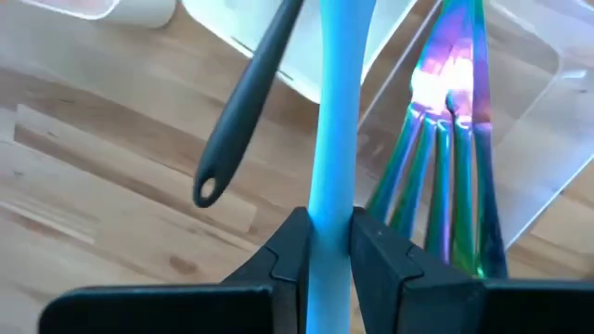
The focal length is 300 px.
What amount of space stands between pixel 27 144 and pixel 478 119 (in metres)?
0.455

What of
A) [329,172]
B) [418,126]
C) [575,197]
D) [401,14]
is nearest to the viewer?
[329,172]

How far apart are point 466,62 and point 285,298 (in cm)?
25.2

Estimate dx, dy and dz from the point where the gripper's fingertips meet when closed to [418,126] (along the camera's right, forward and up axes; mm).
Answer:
(76, 116, 49)

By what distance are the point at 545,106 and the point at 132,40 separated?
38.8 centimetres

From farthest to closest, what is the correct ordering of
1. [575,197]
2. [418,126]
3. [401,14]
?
[575,197] > [401,14] > [418,126]

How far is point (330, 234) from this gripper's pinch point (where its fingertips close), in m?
0.014

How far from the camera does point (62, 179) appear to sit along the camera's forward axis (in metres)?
0.339

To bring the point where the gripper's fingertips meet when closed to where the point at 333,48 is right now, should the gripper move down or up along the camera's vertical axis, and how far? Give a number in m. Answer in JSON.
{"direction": "up", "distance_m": 0.058}

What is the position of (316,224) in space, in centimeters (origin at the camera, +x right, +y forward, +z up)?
(0.4, 9.6, -1.8)

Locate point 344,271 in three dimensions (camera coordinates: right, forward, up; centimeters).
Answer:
(1.4, 10.0, -3.5)

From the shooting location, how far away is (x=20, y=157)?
0.338 meters

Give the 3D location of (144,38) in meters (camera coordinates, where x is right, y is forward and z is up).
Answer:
(-0.153, 0.288, 0.125)

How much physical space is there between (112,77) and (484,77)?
34.3 cm

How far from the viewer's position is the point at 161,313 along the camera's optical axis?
0.113 feet

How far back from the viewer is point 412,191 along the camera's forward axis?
0.219 m

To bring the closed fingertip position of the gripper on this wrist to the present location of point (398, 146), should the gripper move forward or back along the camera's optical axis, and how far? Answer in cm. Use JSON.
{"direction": "forward", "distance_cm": 11.5}

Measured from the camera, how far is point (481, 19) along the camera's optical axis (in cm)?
23.9

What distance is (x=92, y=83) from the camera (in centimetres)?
30.6

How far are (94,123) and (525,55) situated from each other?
0.420m

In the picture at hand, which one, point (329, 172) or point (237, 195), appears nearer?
point (329, 172)

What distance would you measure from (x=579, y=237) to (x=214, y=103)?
0.379 meters

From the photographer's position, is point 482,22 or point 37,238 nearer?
point 482,22

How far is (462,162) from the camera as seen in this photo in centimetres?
22.4

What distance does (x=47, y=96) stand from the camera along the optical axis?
315 millimetres

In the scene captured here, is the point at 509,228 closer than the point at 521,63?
No

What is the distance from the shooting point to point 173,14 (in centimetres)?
27.9
